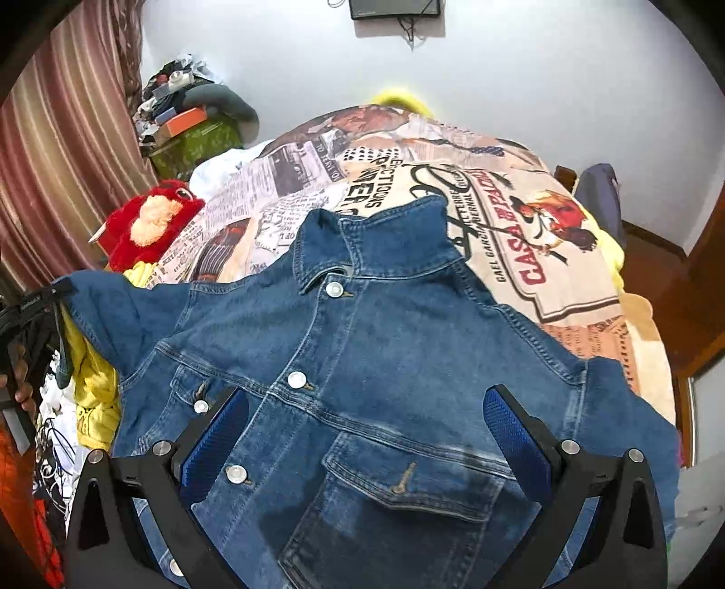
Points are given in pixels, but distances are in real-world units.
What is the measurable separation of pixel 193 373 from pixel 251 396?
10.7cm

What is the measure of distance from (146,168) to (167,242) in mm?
1316

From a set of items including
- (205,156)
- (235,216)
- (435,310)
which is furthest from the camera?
(205,156)

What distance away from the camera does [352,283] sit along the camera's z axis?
289 millimetres

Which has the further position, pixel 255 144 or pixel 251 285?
pixel 255 144

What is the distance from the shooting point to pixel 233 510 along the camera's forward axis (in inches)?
5.81

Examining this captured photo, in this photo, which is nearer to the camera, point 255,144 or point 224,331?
point 224,331

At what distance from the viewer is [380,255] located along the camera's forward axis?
29.2 cm

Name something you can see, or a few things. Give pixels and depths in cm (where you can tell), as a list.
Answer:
- chest pocket [408,475]: 17.1 cm
- newspaper-print cover [453,181]: 37.2 cm
- striped curtain [59,149]
- blue denim jacket [385,353]: 24.6 cm
- red plush toy [145,222]: 49.0 cm
- piled green box [190,136]: 108.6 cm

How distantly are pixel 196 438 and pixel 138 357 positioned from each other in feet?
1.16

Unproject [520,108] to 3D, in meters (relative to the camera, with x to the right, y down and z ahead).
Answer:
(0.748, -0.949, 0.936)

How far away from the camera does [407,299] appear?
273 millimetres

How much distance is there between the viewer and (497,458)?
6.65 inches

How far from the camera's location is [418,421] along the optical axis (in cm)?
20.3

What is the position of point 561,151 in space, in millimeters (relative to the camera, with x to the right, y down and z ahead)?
(1014, -798, 1010)

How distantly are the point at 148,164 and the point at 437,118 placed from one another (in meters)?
1.72

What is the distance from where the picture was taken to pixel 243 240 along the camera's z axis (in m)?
0.42

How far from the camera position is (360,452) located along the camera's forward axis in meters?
0.19
